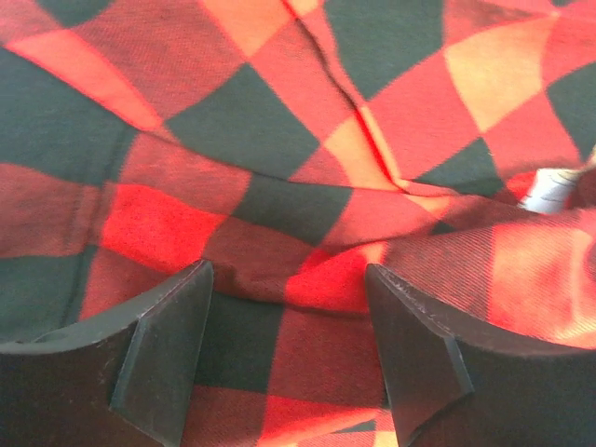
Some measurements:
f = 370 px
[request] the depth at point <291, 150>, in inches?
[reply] ~5.6 in.
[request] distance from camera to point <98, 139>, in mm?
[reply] ~128 mm.
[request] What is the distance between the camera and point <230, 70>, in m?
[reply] ~0.129 m.
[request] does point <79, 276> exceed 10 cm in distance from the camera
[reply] Yes.
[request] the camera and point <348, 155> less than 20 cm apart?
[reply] Yes.
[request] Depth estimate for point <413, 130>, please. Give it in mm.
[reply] ~149 mm.
